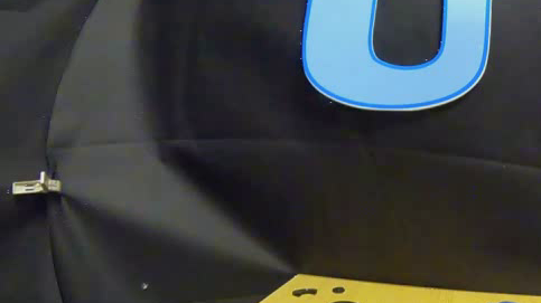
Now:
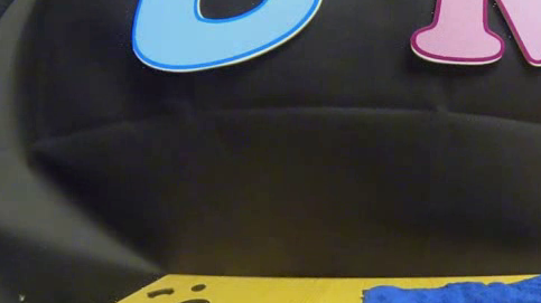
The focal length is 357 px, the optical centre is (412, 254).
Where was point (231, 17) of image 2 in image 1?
[407, 65]
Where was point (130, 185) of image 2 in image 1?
[285, 196]
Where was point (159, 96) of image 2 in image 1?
[330, 123]
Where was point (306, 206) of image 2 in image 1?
[452, 233]
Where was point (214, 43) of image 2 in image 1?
[391, 86]
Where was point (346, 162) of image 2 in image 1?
[491, 204]
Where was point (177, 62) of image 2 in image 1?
[355, 98]
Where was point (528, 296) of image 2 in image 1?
out of view
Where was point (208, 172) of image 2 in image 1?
[371, 197]
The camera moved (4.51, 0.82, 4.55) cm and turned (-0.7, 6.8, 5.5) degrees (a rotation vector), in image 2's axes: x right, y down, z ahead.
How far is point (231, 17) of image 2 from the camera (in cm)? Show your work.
Match in image 1: (407, 65)
Lens distortion: too large to triangulate
Estimated depth ≈ 10.7 cm
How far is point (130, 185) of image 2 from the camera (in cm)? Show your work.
Match in image 1: (285, 196)
Lens distortion: too large to triangulate
Estimated depth ≈ 13.8 cm
